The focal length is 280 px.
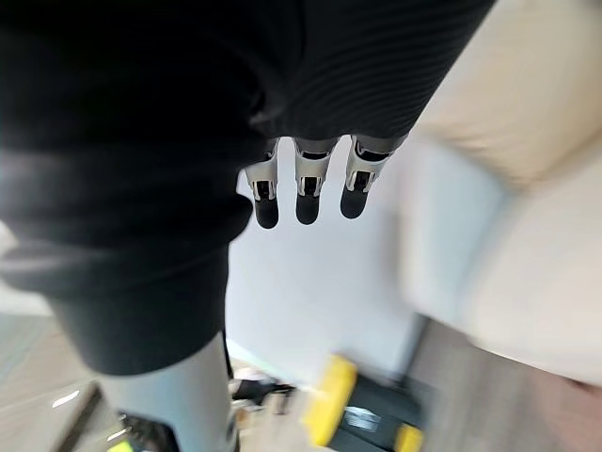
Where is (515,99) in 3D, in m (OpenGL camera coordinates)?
(0.424, 0.262, -0.532)

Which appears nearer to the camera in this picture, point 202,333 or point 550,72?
point 202,333

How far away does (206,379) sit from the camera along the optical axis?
72mm

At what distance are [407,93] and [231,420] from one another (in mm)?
99

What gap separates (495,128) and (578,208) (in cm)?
24.2

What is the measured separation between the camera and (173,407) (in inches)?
2.80

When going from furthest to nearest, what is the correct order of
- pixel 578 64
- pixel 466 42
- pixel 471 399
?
pixel 471 399 → pixel 578 64 → pixel 466 42

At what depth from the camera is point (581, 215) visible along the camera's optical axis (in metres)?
0.42

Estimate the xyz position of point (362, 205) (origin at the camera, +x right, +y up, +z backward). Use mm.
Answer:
(40, 18, -161)

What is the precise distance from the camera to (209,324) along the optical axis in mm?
71

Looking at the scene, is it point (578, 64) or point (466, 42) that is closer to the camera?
point (466, 42)

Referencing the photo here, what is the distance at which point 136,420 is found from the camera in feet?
0.23

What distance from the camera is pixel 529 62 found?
492 mm

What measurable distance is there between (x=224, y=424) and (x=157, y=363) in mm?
33

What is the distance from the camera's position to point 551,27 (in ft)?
1.51

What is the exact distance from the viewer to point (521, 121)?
55.2cm

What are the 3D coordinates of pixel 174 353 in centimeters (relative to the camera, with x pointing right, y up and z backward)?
(-2.7, -2.6, -6.5)

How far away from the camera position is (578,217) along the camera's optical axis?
423mm

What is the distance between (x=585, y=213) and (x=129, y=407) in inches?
23.33

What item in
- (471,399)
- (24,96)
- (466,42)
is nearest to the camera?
(24,96)

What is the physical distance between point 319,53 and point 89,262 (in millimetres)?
54

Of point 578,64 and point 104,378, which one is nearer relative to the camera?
point 104,378
